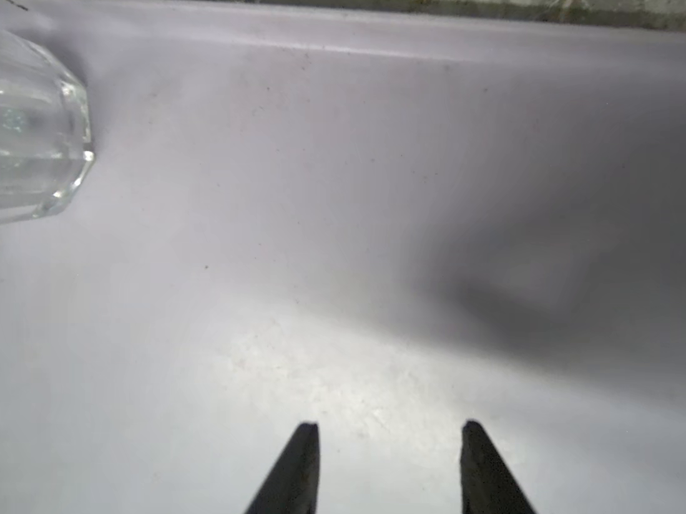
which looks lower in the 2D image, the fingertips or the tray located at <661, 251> the fingertips
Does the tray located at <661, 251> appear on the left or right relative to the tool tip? right
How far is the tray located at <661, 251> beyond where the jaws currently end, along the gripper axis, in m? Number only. 0.052
